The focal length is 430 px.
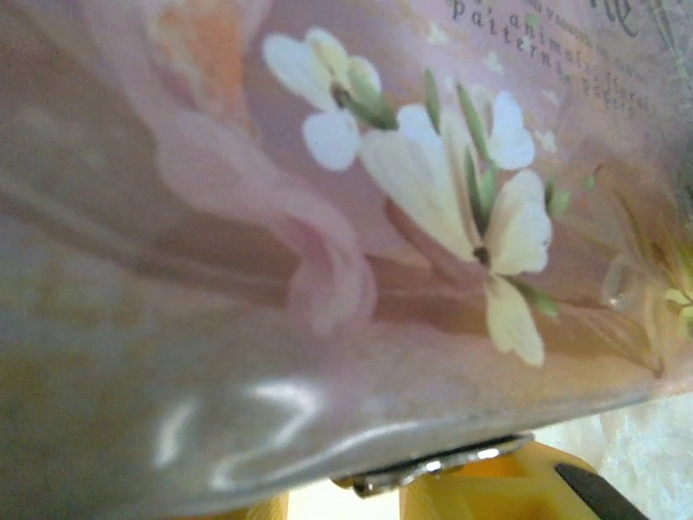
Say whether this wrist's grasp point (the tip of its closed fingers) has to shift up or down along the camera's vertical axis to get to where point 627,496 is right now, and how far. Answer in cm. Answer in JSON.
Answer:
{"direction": "down", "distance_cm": 7.5}

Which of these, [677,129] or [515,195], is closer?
[515,195]

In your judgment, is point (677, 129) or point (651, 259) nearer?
point (651, 259)

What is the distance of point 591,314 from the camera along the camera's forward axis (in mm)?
49

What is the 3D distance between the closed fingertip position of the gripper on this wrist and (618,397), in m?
0.058

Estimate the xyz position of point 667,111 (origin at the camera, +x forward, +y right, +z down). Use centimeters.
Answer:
(8.5, 6.6, -3.1)

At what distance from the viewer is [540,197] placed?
50mm

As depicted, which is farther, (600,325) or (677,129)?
(677,129)

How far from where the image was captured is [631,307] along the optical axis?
0.056 m

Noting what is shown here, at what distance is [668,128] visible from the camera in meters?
0.083

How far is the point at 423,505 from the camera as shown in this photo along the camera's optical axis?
0.208 ft

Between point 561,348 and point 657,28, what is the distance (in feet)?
0.299

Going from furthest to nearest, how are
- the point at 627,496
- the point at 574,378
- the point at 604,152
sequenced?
the point at 627,496 > the point at 604,152 > the point at 574,378

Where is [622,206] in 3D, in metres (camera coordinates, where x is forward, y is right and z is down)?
(0.063, 0.042, -0.009)

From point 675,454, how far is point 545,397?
272 millimetres

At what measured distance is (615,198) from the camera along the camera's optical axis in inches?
2.45

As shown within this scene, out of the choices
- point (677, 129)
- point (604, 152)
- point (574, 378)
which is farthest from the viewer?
point (677, 129)

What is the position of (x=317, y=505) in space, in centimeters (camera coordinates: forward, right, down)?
(11.4, -0.6, 6.5)

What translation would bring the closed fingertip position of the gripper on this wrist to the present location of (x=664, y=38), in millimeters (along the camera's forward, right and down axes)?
(1, 72, -85)

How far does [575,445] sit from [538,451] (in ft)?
0.479

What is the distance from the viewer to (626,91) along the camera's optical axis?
2.96 inches

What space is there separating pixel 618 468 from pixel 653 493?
1.31 inches

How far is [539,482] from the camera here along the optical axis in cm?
5.9

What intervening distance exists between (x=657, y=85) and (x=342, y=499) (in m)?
0.124

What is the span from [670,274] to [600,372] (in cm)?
3.1

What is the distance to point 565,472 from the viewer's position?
0.202 ft
